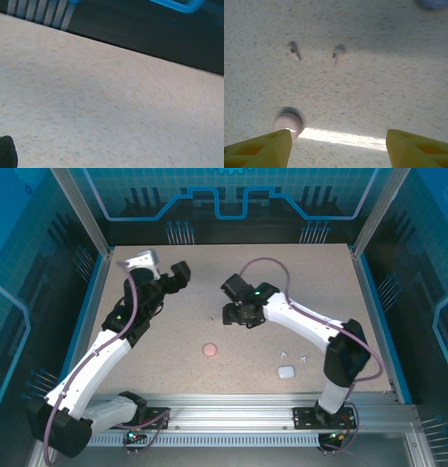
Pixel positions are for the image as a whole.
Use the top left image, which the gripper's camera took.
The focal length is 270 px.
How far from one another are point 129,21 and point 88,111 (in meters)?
0.22

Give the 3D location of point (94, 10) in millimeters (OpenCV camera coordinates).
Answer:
(-36, -153, 555)

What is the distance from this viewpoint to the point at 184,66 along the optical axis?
68.0 centimetres

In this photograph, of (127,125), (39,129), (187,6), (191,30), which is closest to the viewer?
(39,129)

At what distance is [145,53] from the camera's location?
0.65m

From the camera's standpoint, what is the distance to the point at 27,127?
17.22 inches

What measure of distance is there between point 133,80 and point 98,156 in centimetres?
19.3

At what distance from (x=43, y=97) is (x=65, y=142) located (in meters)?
0.09

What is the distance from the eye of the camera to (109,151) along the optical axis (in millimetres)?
464

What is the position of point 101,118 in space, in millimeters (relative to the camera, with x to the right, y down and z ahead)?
(-17, 60, 496)

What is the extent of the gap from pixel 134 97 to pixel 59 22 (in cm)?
22.7

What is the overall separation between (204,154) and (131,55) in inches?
10.49

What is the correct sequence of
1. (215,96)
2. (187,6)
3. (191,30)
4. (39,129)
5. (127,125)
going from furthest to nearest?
(215,96)
(191,30)
(187,6)
(127,125)
(39,129)

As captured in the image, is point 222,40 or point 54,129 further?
point 222,40

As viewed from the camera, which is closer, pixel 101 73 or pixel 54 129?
pixel 54 129

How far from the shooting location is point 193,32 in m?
0.60

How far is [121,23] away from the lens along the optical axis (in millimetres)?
581

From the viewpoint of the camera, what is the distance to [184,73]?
0.66 metres

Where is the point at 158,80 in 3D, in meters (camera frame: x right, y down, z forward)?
(0.108, -0.007, 0.610)

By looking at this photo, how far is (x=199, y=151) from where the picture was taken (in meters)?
0.53

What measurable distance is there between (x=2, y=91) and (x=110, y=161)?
209 millimetres

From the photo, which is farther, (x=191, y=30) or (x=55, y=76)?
(x=191, y=30)

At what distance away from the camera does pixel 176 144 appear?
522mm
